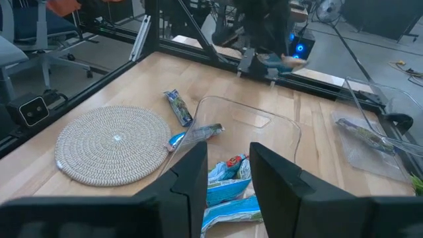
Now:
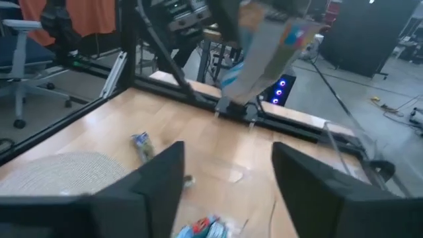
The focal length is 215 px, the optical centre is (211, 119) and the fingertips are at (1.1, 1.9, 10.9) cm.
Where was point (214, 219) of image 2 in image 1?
[244, 157]
